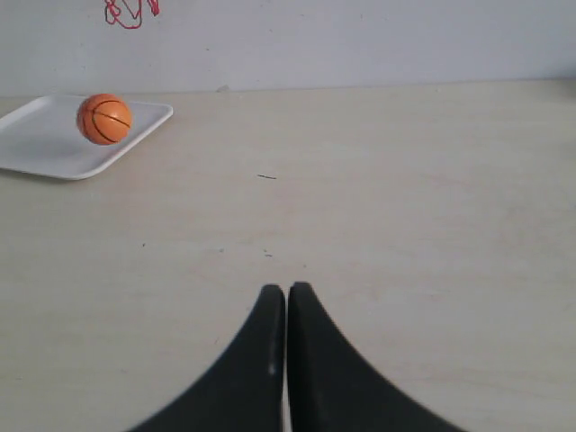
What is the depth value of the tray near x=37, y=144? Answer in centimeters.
58.8 cm
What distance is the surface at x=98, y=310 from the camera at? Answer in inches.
13.4 in
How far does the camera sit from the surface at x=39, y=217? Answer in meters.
0.445 m
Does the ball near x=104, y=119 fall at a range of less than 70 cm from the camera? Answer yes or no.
yes
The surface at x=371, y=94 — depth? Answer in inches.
25.0 in
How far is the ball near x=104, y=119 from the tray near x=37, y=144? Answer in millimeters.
148 mm
